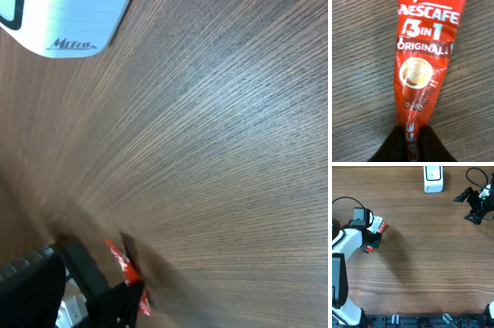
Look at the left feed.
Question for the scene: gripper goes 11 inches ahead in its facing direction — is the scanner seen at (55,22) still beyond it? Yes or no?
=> no
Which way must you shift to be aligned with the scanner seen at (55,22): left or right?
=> left
